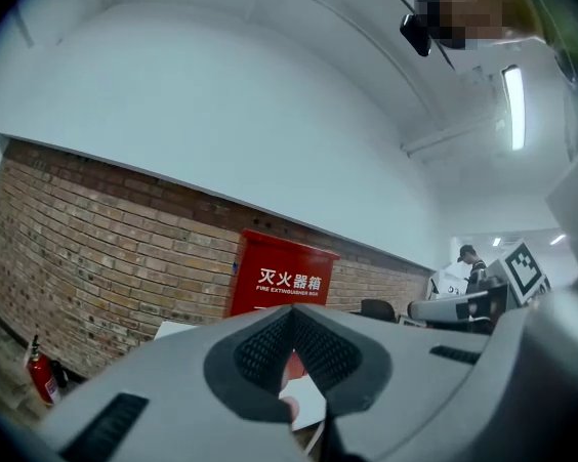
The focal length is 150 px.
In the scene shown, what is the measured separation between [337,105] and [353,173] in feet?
2.129

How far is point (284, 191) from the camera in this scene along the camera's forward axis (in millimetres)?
798

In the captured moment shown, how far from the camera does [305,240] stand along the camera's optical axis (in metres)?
1.012

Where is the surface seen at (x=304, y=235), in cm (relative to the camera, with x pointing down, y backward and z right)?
(2.7, -101.1, 10.4)

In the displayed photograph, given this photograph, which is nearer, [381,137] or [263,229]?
[263,229]

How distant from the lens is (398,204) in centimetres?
135.6

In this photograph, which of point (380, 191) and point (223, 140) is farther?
point (380, 191)

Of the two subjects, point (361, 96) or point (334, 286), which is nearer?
point (334, 286)

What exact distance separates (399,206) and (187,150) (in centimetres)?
175.8

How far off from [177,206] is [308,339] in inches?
33.75

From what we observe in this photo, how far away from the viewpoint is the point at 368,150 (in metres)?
1.190

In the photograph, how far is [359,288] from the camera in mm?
1224

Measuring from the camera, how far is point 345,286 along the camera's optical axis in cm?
115.3

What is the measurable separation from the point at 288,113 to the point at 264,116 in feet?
0.576

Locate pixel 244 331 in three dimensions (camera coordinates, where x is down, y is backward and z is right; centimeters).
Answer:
(5.0, -6.8, -2.2)

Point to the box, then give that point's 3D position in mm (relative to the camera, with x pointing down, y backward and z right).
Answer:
(276,281), at (155, -466, -40)

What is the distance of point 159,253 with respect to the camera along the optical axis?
636 mm

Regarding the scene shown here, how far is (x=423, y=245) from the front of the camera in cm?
166.8
